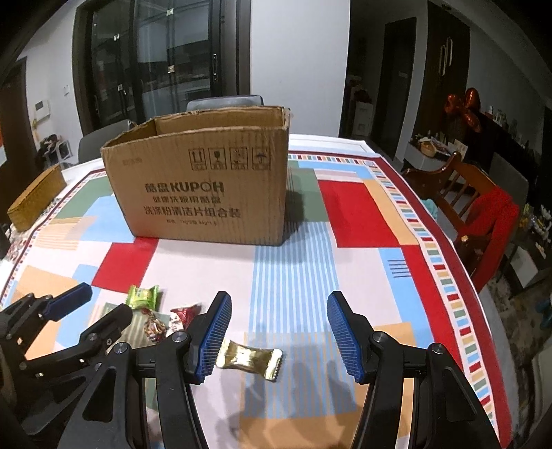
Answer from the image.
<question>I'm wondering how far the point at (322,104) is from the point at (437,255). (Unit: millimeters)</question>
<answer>1239</answer>
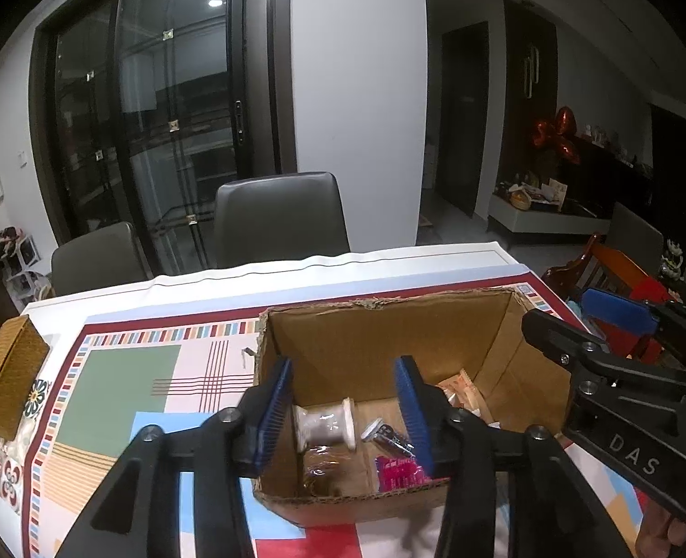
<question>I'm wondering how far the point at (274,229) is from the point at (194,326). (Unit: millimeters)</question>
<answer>428</answer>
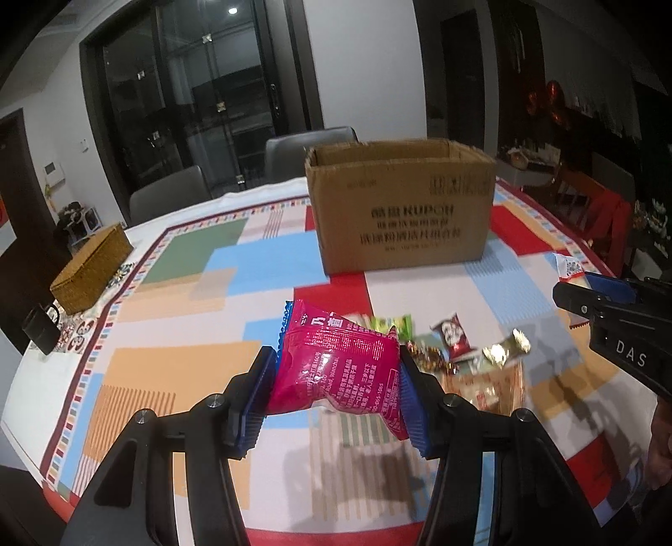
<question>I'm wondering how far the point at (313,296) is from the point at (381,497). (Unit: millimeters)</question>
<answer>244</answer>
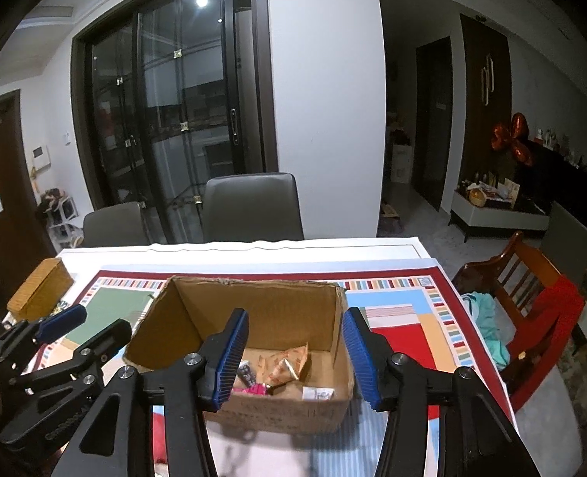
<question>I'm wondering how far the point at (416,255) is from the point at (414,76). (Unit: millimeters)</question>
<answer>3230</answer>
